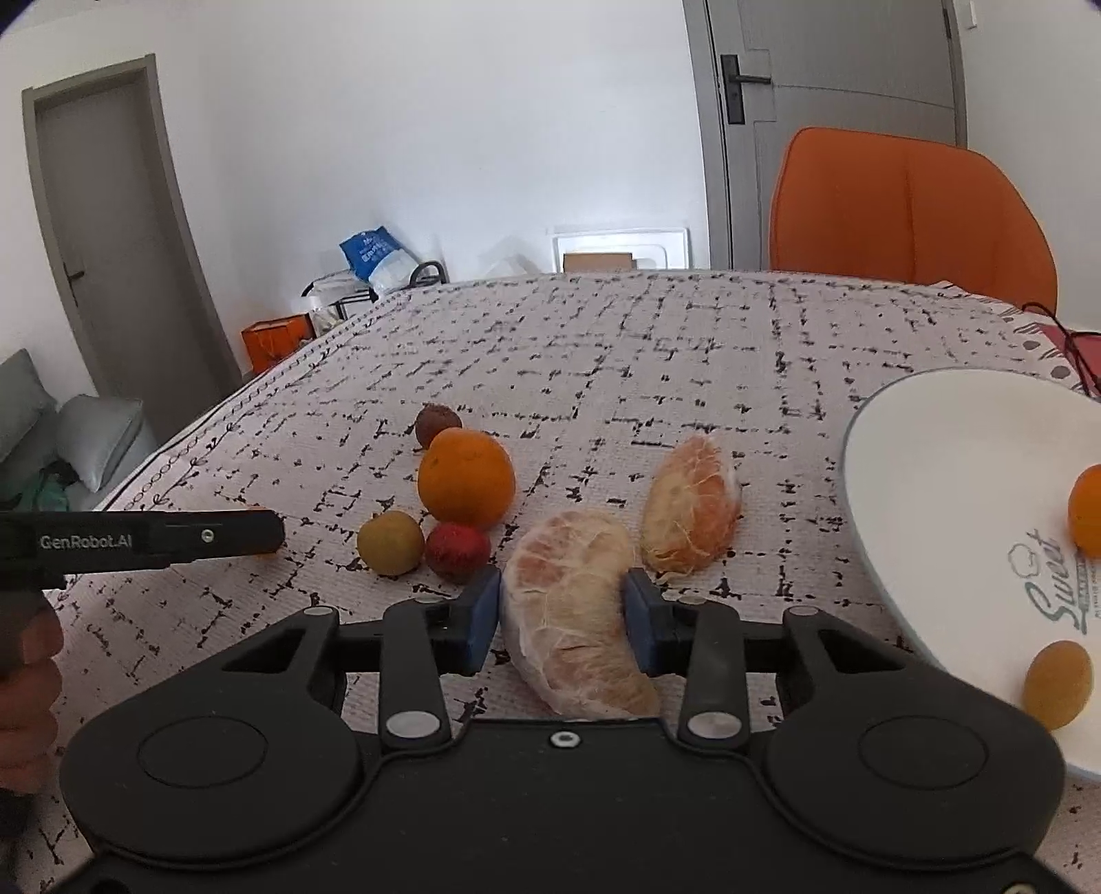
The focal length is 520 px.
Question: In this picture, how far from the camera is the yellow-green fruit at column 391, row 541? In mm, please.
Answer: 184mm.

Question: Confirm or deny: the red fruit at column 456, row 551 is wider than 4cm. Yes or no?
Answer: No.

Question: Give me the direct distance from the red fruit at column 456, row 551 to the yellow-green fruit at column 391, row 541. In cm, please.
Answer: 2.7cm.

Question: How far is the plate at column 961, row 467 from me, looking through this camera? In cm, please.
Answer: 17.2cm.

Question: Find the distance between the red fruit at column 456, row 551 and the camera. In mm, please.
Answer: 178mm.

